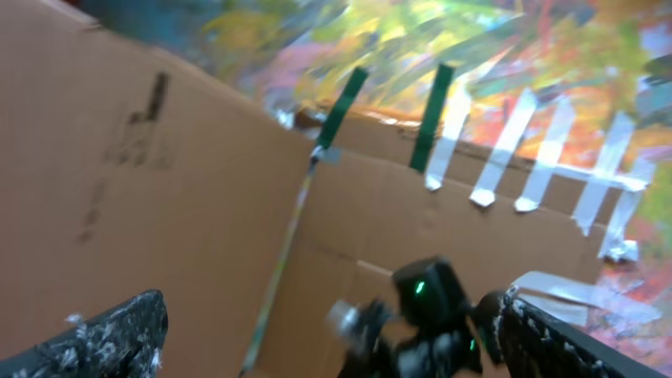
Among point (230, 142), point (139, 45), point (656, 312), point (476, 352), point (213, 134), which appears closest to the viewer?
point (476, 352)

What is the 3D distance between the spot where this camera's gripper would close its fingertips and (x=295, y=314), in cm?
102.9

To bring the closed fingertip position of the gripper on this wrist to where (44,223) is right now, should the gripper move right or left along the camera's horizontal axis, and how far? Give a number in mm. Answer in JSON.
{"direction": "left", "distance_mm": 311}

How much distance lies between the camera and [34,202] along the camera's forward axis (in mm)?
345

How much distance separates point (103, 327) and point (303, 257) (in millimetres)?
998

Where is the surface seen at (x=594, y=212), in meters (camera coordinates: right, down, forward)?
(0.663, 0.059, 0.870)

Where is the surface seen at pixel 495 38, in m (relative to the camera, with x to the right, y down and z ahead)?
(0.442, -0.424, 0.948)

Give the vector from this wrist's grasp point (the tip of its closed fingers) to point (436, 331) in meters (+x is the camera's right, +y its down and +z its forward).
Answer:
(0.106, 0.117, 0.267)

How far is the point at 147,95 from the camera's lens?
427 millimetres

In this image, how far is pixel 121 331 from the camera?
2.91 inches

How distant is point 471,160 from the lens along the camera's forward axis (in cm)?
94.6

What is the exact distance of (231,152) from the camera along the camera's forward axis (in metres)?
0.635

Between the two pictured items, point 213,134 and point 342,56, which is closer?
point 213,134

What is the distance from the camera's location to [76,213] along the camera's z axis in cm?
38.9

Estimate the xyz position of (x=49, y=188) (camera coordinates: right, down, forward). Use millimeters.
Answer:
(-302, -1, 355)

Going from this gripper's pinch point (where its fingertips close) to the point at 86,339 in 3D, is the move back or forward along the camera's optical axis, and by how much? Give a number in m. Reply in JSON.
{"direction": "back", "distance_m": 0.029}

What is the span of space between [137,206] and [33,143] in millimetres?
156

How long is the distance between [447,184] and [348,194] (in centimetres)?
28.8

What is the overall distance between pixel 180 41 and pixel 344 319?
1.210 m

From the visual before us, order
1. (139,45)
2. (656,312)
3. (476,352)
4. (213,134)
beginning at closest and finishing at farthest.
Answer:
1. (476,352)
2. (139,45)
3. (213,134)
4. (656,312)

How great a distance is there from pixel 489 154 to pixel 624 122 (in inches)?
13.07

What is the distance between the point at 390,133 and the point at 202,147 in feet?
1.941

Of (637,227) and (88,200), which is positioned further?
(637,227)

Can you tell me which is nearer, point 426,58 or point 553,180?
point 553,180

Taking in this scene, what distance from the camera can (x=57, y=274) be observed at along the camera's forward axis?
0.388m

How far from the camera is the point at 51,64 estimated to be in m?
0.324

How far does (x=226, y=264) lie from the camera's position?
736 millimetres
